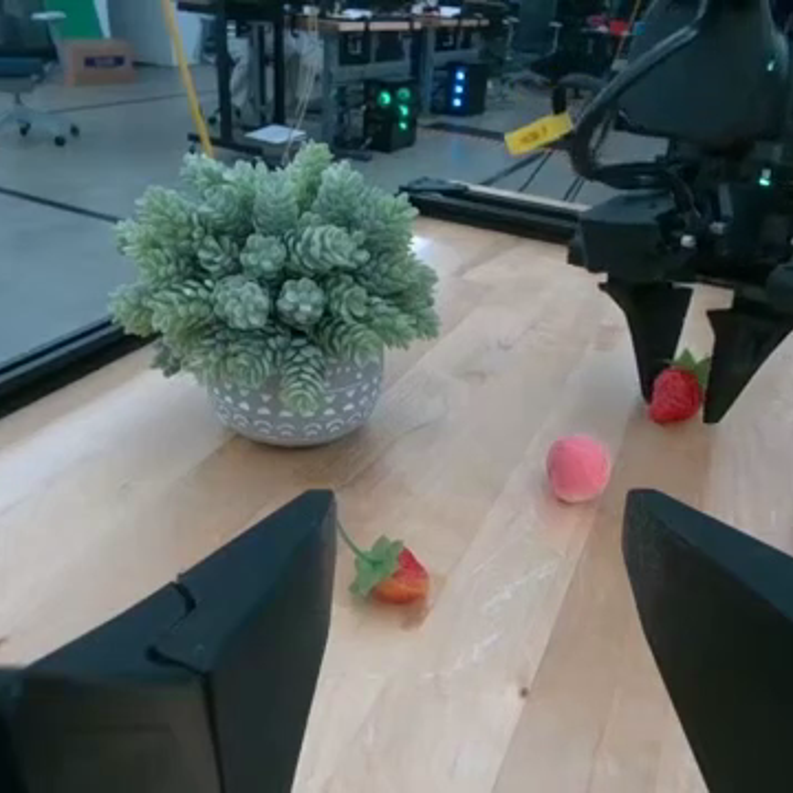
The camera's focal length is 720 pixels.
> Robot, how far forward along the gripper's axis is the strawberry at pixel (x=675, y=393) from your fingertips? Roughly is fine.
~30cm
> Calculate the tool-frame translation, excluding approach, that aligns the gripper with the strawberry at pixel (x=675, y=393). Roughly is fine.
14cm right and 8cm down
